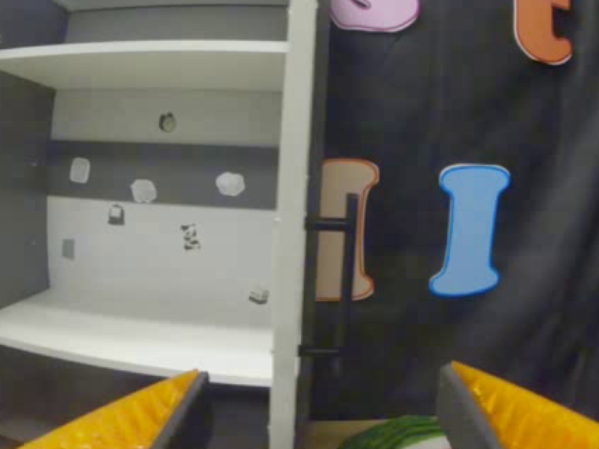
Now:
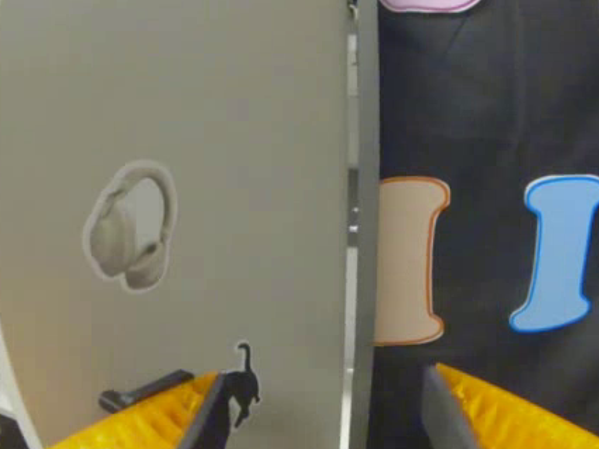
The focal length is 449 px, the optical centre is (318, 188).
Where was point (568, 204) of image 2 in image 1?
[476, 189]
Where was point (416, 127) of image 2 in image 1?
[352, 120]
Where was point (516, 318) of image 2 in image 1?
[435, 283]
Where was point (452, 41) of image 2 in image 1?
[386, 54]
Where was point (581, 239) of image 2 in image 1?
[488, 219]
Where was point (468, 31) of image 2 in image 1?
[400, 47]
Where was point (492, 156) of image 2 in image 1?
[414, 147]
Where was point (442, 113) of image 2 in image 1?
[374, 110]
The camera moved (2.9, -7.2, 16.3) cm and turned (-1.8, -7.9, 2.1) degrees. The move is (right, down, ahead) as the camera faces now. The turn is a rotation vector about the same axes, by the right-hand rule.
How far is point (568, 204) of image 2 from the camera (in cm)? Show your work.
In image 1: (476, 189)
Lens distortion: too large to triangulate
Depth by eye ≈ 66.0 cm
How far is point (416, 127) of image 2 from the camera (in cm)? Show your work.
In image 1: (352, 120)
Lens distortion: too large to triangulate
Depth by eye ≈ 65.6 cm
